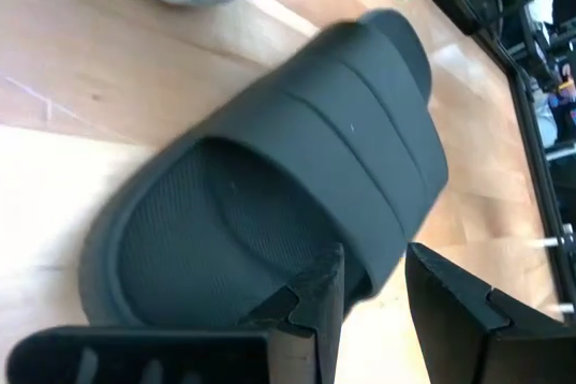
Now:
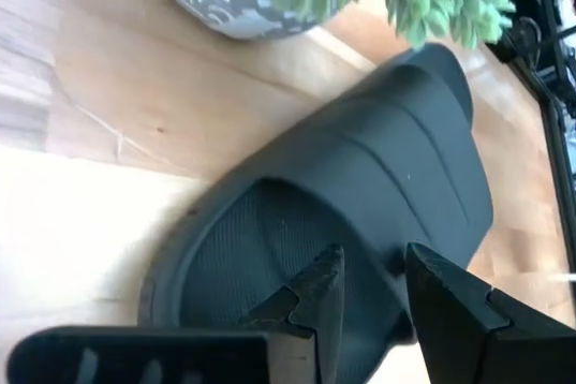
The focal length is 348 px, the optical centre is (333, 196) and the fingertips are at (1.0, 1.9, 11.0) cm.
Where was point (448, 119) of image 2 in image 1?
[392, 76]
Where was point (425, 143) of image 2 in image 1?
[371, 99]
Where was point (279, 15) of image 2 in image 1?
out of view
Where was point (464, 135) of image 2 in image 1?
[413, 94]
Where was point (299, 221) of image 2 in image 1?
[248, 182]
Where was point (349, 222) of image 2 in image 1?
[298, 181]
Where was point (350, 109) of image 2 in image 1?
[292, 66]
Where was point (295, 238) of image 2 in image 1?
[246, 200]
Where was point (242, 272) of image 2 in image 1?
[193, 236]
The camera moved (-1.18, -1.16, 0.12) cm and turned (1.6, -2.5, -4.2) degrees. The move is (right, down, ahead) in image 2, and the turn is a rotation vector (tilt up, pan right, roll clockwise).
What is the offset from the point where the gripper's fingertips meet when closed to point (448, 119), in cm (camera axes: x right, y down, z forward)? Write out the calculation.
Same point in image 1: (392, 76)
Lens distortion: small
Corrected for the turn = (392, 76) rotated by (-1.6, 2.5, 4.2) degrees = (415, 91)
Parallax in x = 415 - 448 = -33 px
Pixels from centre = 415 - 333 = 82 px
Depth = (focal length · move right - pixels from centre · move ahead) / parallax = (348 · (-1.18) - 82 · 0.12) / (-33) = (-410.64 - 9.84) / (-33) = -420.48 / (-33) = 12.7 cm
Right of the camera = (x - centre x) · depth / focal length = (448 - 333) · 12.7 / 348 = 4.2 cm
Down from the camera = (y - centre y) · depth / focal length = (119 - 196) · 12.7 / 348 = -2.8 cm
Offset = (right, down, depth) - fingertips = (4.2, -2.8, 12.7) - (1.0, 1.9, 11.0) = (3.2, -4.7, 1.7) cm
Between the fingers? no
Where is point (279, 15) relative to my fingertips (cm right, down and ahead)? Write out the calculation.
Same point in image 1: out of view, so can't triangulate
Depth by eye ≈ 11.4 cm
Right of the camera = (x - centre x) · depth / focal length = (279 - 333) · 11.4 / 348 = -1.8 cm
Down from the camera = (y - centre y) · depth / focal length = (15 - 196) · 11.4 / 348 = -5.9 cm
Offset = (right, down, depth) - fingertips = (-1.8, -5.9, 11.4) - (1.0, 1.9, 11.0) = (-2.8, -7.8, 0.4) cm
Between the fingers? no
